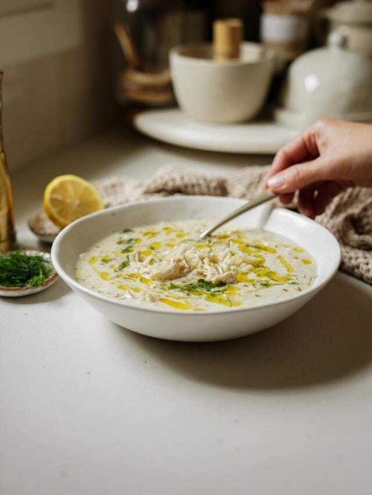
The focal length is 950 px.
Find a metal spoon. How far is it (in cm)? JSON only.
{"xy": [241, 210], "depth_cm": 80.9}
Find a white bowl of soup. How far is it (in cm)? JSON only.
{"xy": [193, 268], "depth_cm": 73.1}
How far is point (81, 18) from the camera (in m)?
1.18
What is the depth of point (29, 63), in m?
1.07
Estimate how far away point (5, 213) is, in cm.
81.9
